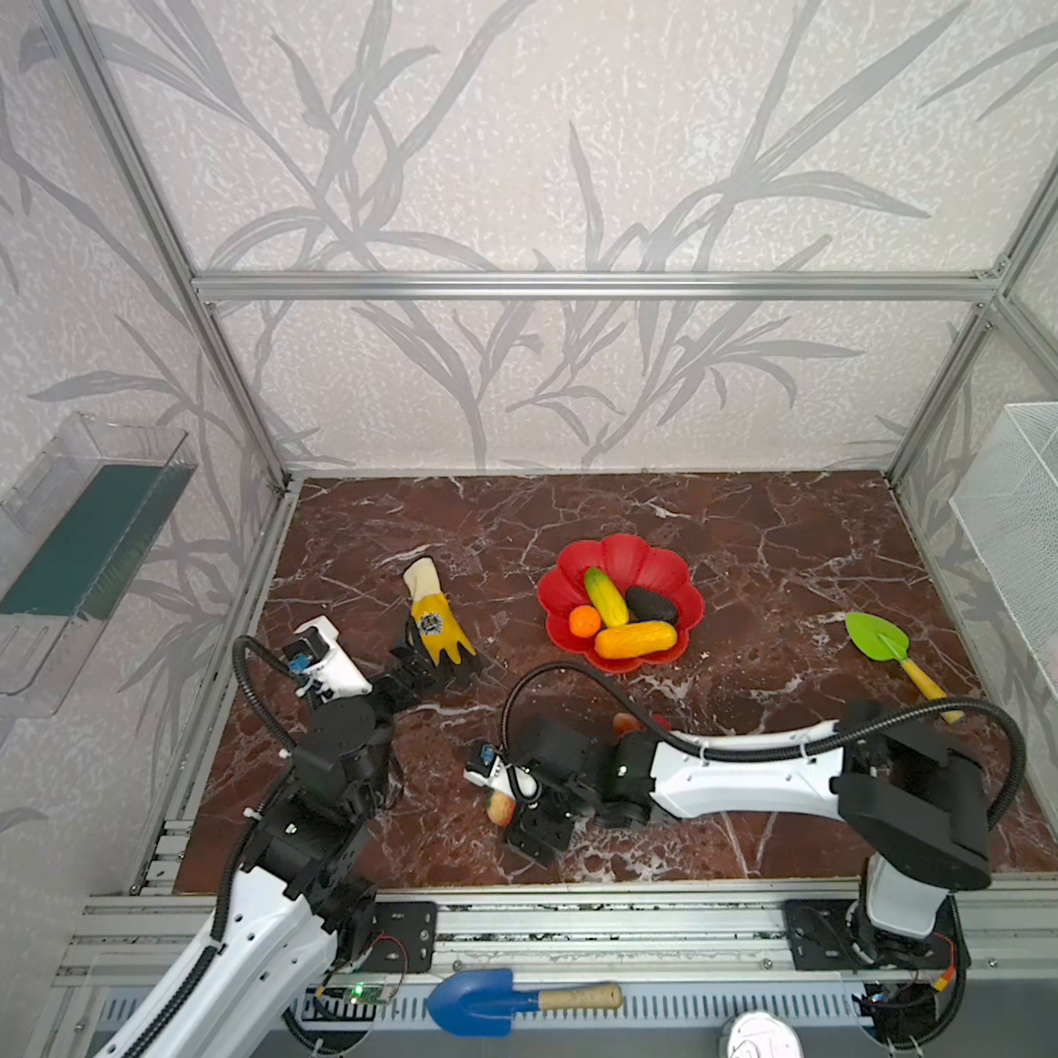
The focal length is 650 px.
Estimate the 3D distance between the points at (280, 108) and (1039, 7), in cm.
89.1
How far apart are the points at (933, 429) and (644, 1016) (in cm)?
102.0
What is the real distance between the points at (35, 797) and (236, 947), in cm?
38.8
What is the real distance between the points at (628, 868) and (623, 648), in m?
0.291
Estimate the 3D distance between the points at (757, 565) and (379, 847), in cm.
72.1
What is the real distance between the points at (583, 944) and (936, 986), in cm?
39.3
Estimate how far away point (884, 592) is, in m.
1.074
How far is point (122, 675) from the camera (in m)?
0.853
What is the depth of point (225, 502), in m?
1.106
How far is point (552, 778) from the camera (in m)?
0.652
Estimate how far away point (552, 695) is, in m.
0.959
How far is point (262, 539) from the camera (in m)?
1.200
